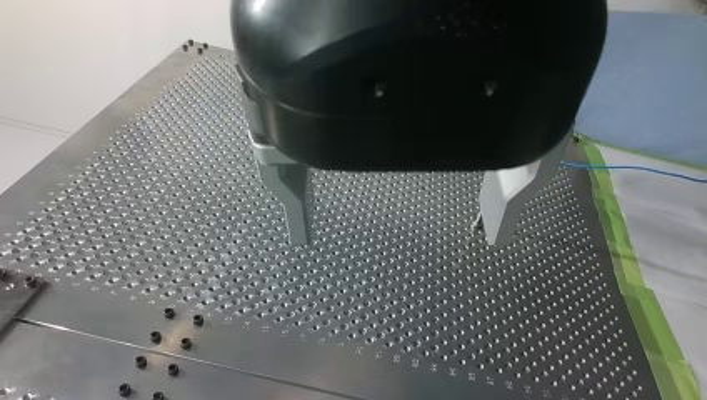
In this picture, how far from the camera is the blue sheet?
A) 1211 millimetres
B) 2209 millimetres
A
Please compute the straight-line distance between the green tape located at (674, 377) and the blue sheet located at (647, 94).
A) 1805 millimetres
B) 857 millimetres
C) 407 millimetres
B
